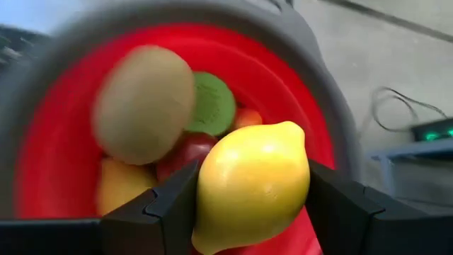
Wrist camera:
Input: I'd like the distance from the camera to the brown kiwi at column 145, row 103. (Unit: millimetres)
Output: It's about 121 millimetres away.
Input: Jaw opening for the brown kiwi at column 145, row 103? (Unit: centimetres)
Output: I'd put it at 5.4 centimetres.
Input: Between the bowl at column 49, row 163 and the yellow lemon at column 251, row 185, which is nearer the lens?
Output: The closer one is the yellow lemon.
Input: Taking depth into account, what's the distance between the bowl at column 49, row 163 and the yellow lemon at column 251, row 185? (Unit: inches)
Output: My estimate is 4.3 inches.
